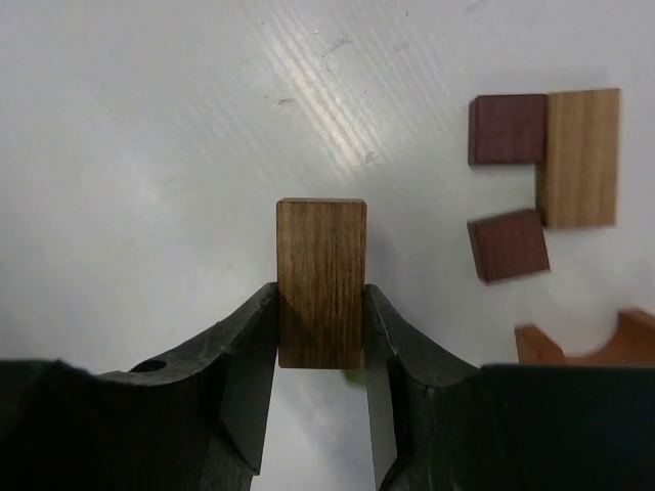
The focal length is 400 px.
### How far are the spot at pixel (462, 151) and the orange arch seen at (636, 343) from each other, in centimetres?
around 11.7 centimeters

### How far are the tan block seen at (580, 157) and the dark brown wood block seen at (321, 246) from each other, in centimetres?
around 12.1 centimeters

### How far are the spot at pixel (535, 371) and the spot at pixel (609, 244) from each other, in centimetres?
around 19.4 centimeters

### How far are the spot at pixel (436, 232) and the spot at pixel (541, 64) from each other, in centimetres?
around 8.9 centimeters

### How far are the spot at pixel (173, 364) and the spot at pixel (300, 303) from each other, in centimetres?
around 7.3 centimeters

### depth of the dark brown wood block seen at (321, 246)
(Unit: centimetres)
around 14.4 centimeters

